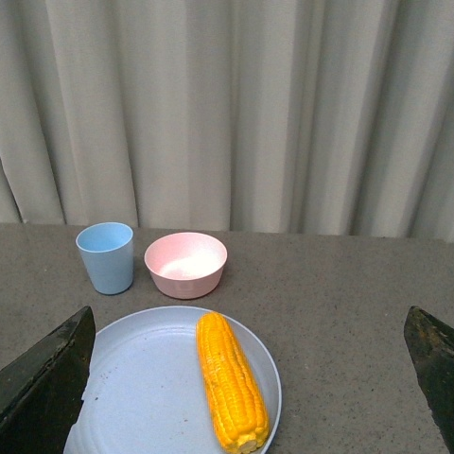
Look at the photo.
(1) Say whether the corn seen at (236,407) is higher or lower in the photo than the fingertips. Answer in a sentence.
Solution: The corn seen at (236,407) is lower in the photo.
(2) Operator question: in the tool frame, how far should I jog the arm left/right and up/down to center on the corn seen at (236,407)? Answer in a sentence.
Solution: To center the corn seen at (236,407) on the tool axis, the gripper moves 14 mm right and 233 mm down.
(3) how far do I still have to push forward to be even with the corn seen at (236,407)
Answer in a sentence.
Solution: Along the tool axis, the corn seen at (236,407) sits beyond the tool tip by 135 mm.
